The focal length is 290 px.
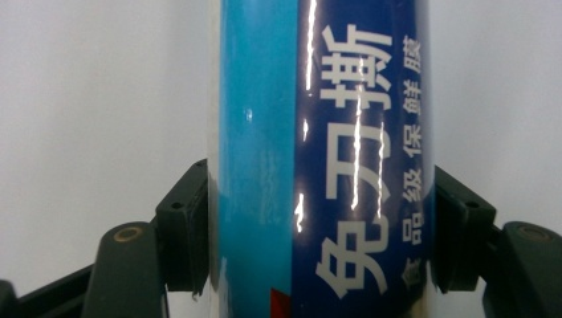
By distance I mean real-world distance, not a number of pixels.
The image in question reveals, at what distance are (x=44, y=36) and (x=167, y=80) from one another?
2.28 inches

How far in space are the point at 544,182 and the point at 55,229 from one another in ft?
0.643

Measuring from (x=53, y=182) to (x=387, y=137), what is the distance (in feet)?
0.444

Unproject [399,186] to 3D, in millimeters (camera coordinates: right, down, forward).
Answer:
(24, 5, 58)

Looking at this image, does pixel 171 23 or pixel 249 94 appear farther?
pixel 171 23

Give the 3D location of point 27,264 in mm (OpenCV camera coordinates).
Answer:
(-109, 45, 123)

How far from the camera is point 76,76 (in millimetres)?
120

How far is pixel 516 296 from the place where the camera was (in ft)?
0.182

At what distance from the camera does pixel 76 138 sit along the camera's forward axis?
12.0cm

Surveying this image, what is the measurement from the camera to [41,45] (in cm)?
12.1

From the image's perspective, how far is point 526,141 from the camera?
0.106 meters

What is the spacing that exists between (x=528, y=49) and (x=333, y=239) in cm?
11.2

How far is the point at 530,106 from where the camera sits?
4.19 inches

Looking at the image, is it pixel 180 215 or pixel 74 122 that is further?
pixel 74 122

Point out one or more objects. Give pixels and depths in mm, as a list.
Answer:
- tube (318, 164): 55 mm

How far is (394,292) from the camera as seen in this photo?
5.8cm

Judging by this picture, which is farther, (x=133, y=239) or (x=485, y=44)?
(x=485, y=44)

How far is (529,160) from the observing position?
0.106 meters
